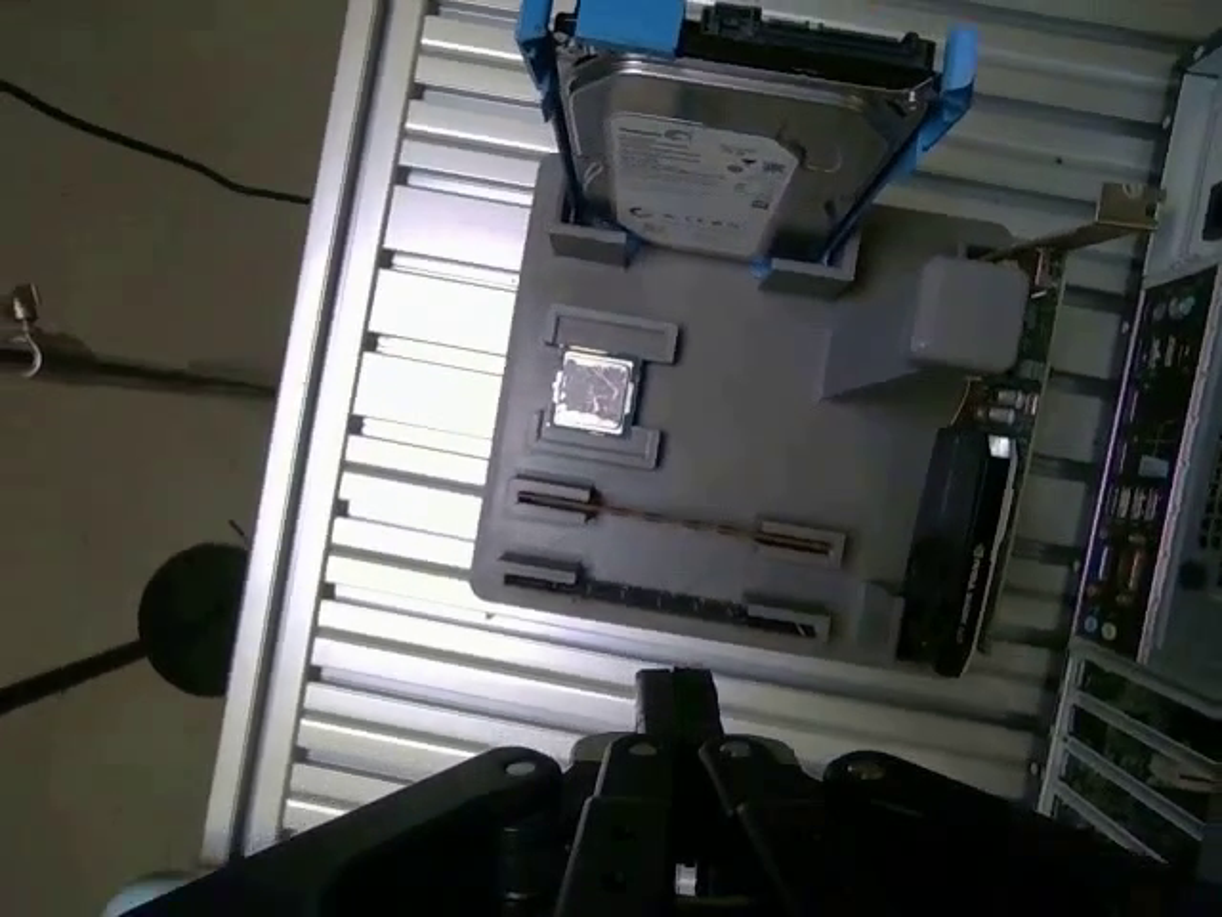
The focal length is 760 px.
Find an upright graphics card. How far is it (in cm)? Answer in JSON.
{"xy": [974, 518], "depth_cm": 26.7}
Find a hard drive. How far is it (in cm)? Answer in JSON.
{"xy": [716, 161], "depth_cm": 24.1}
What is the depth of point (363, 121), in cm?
35.3
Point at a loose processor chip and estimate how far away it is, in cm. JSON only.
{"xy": [594, 392], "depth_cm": 33.0}
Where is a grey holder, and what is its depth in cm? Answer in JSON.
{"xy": [764, 440], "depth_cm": 33.9}
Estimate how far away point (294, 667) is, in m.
0.354
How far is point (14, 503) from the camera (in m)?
1.195
